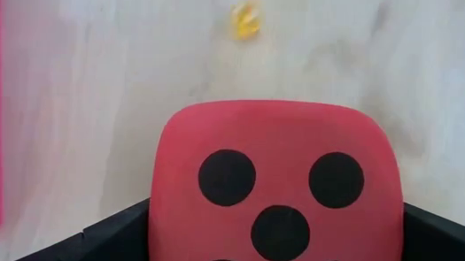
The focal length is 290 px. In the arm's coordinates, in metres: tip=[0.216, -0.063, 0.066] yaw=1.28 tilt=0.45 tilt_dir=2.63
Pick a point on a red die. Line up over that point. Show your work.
Red die: at (277, 228)
Spot straight below the gripper: (266, 209)
Offset right in the picture ≈ -0.001 m
Offset up in the picture ≈ -0.004 m
Picture right, in the arm's axes = (cos(yaw), sin(yaw)) = (cos(1.28), sin(1.28)) = (0.287, 0.958)
Picture up, in the arm's axes = (-sin(yaw), cos(yaw)) = (-0.958, 0.287)
Move = offset right × picture right + offset up × picture up = -0.001 × (0.287, 0.958) + (-0.004) × (-0.958, 0.287) = (0.004, -0.002) m
Goal = tip + move = (0.216, -0.063) + (0.004, -0.002) = (0.220, -0.065) m
Length of the move = √(0.004² + (-0.002)²) = 0.004 m
Lined up to begin with (within 0.02 m)? 0.004 < 0.02, so yes
